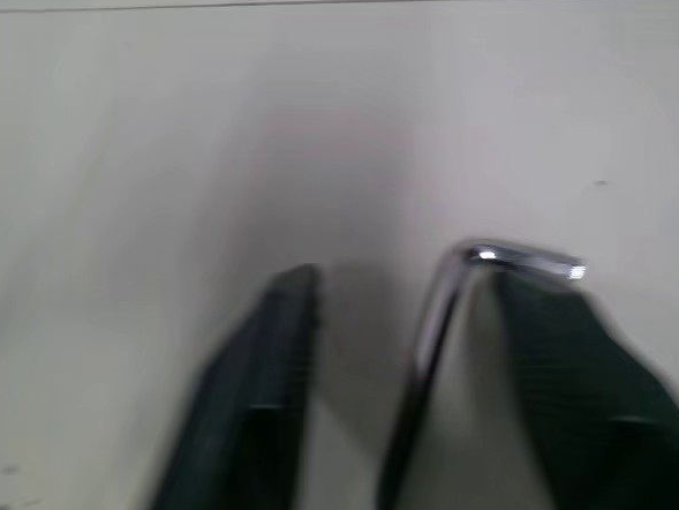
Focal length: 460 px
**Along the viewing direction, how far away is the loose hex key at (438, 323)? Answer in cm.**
Approximately 9.3 centimetres.

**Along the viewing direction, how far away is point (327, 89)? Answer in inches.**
That's 5.1 inches.

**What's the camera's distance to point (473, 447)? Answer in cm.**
The camera is 8.6 centimetres from point (473, 447).

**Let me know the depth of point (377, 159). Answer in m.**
That's 0.119 metres.

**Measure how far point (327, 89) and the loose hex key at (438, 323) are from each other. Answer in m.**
Approximately 0.075 metres.

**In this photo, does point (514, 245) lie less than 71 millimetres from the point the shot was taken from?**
no

